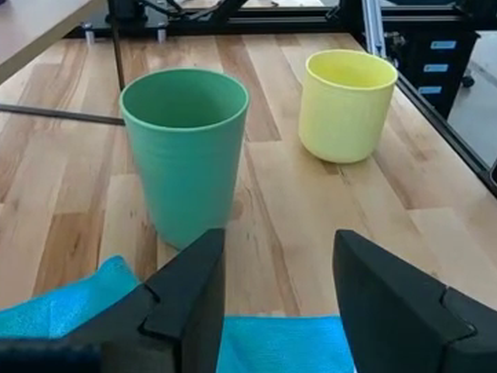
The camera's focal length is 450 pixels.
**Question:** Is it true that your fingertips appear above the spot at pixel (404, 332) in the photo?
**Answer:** Yes

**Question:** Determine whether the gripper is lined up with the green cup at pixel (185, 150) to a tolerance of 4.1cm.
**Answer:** No

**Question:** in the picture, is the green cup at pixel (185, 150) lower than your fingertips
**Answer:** No

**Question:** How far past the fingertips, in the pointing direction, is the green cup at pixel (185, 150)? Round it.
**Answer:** 0.17m

